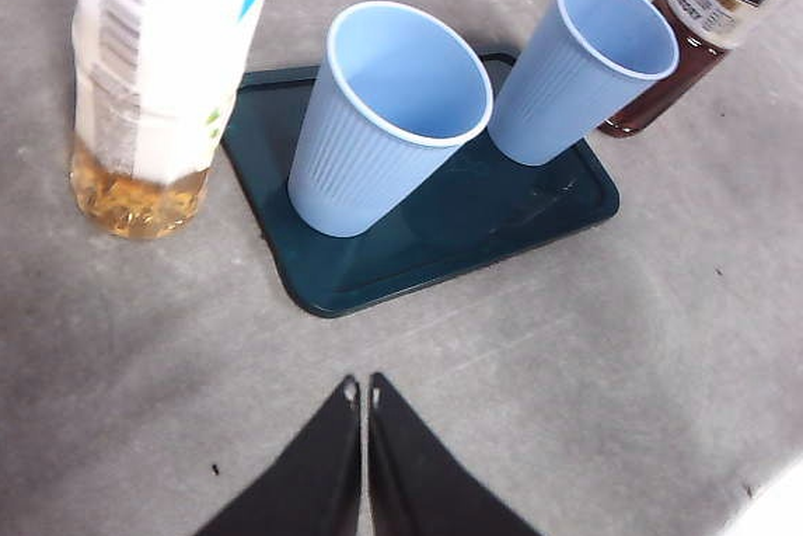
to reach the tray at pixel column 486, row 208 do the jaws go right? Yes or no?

yes

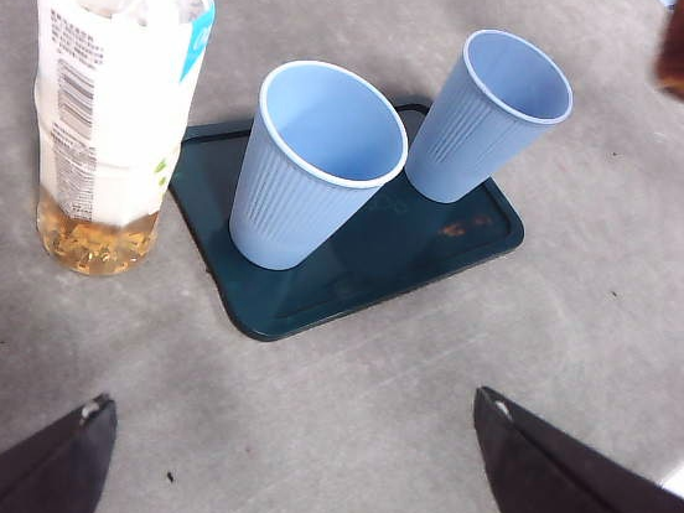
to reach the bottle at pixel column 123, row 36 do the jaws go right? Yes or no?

no

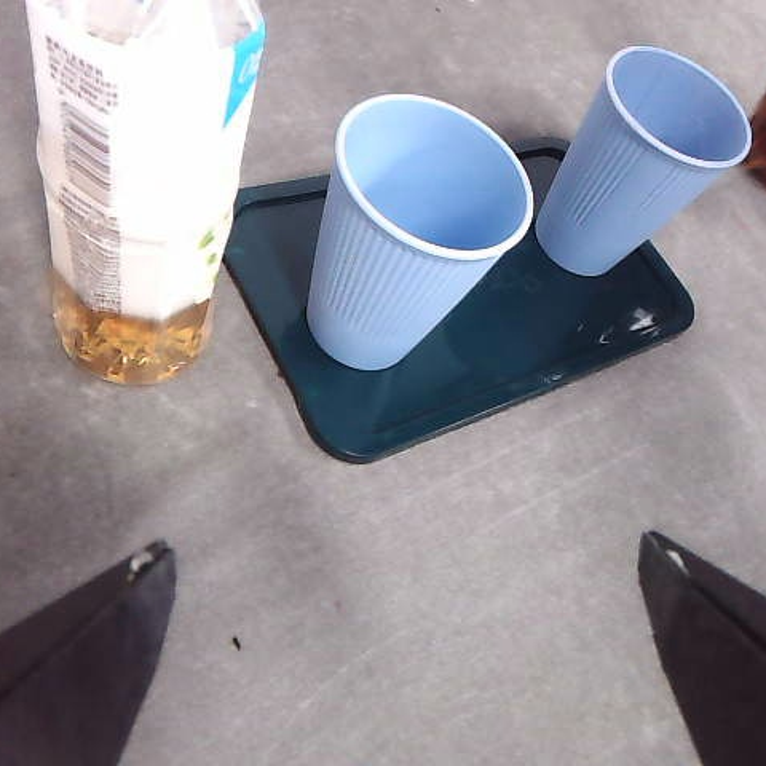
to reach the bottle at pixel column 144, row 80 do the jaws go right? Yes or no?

no

